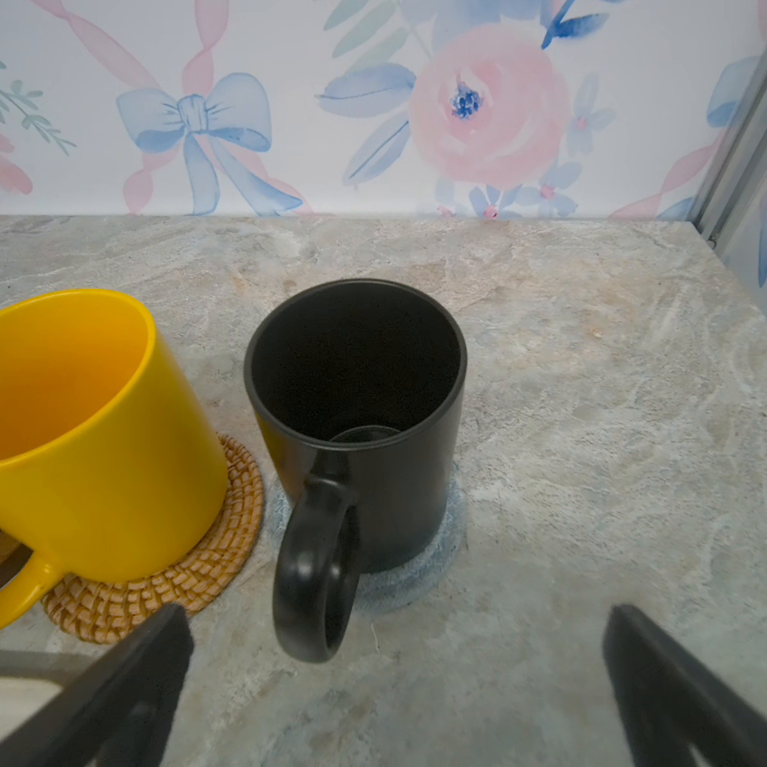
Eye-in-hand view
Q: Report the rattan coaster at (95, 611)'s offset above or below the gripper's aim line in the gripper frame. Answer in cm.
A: Move 8.5 cm down.
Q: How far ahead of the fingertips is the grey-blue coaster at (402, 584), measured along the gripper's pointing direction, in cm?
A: 7.5 cm forward.
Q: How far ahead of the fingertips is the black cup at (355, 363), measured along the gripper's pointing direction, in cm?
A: 13.0 cm forward.
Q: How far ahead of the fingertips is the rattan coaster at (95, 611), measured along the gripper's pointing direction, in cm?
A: 6.9 cm forward.
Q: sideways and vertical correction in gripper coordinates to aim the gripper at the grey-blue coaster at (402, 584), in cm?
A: Shift 0.4 cm right and 7.8 cm down.
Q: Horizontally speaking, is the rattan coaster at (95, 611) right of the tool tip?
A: Nope
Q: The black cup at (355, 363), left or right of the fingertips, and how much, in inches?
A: For the black cup at (355, 363): 0.7 in left.
